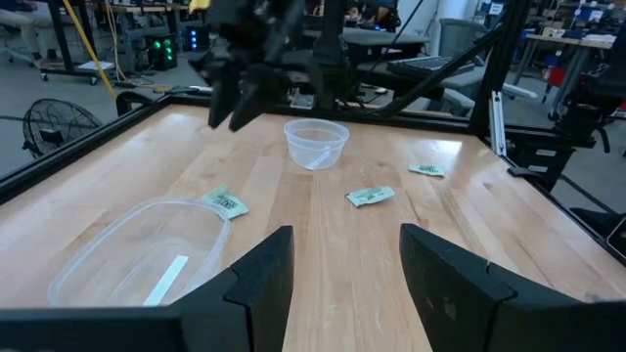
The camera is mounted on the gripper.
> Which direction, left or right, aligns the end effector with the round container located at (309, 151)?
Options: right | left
left
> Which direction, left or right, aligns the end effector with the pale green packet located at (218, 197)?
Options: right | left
left
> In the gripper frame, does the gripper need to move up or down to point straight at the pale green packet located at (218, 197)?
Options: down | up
down
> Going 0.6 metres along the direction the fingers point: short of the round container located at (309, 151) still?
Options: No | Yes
No
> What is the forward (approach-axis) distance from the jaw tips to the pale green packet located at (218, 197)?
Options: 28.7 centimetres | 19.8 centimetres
28.7 centimetres
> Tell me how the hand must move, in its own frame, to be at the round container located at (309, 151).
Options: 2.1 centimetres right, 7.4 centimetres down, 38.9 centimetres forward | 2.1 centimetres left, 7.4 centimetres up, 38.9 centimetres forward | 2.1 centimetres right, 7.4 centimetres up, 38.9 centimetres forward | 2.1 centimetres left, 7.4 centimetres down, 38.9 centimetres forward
2.1 centimetres left, 7.4 centimetres down, 38.9 centimetres forward
